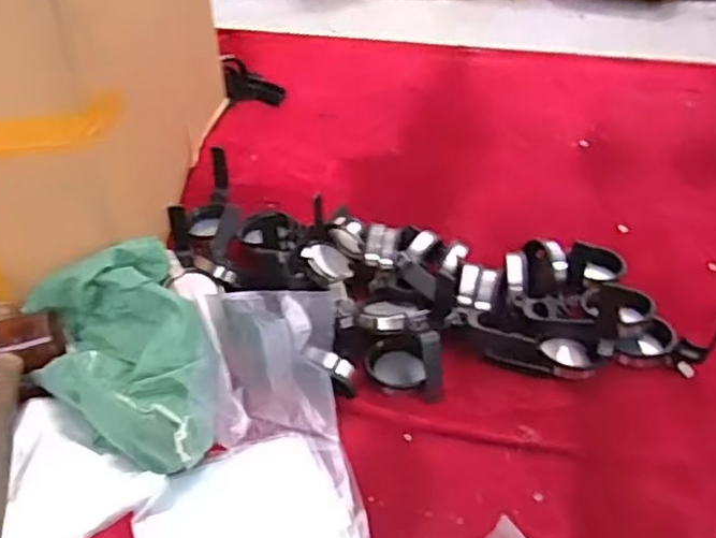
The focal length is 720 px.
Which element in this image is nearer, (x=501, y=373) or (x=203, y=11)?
(x=501, y=373)

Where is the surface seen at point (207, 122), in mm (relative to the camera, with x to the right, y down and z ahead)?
(-232, -217, 1106)

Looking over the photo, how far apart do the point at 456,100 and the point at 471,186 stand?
28.9cm

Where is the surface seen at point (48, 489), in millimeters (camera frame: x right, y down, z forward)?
(-263, 187, 576)

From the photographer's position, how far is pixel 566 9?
8.558 feet

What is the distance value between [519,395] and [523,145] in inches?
20.02

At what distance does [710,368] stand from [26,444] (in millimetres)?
646

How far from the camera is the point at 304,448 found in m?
0.65

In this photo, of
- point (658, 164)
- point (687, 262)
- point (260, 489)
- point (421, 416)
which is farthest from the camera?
point (658, 164)

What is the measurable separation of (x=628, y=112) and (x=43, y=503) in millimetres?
952

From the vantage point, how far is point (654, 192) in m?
0.97

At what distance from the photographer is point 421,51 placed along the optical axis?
1.42 m

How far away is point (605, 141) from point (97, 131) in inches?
28.37

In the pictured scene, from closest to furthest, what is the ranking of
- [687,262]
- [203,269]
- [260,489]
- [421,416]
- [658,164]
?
[260,489] < [421,416] < [203,269] < [687,262] < [658,164]

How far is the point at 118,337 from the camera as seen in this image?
669 millimetres

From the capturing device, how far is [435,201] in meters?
0.98

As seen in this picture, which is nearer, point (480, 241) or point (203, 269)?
point (203, 269)

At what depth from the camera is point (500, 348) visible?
0.75m

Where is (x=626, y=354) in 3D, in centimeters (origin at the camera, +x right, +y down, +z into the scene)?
(26.9, 9.1, 74.6)

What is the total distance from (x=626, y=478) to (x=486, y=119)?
2.207 ft

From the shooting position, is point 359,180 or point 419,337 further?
point 359,180

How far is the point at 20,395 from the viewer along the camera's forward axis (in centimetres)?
63.7

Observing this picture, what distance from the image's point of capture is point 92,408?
593mm
